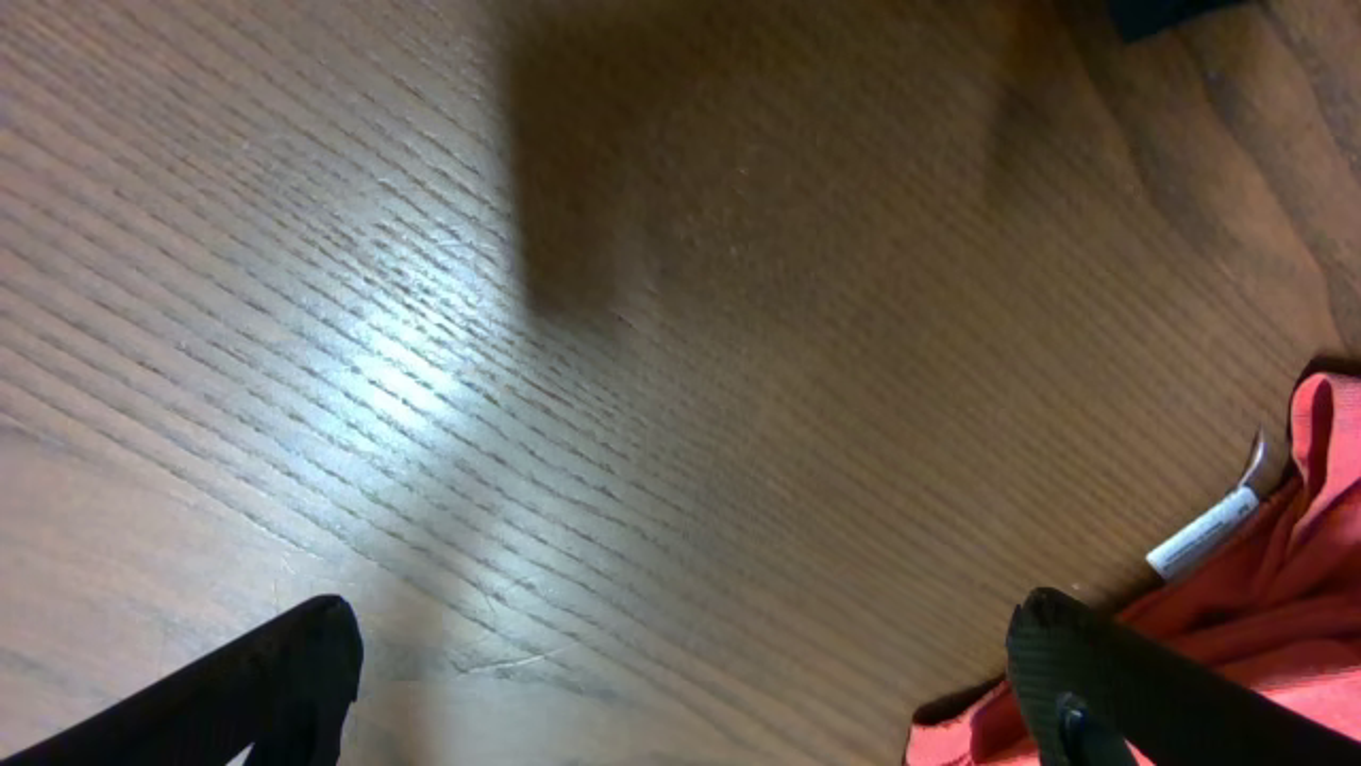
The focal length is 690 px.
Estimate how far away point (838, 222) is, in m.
0.15
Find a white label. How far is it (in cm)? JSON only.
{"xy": [1194, 543], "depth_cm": 19.1}
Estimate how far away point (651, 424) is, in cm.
16.2
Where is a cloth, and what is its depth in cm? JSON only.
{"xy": [1259, 615], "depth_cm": 18.6}
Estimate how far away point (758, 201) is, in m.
0.14
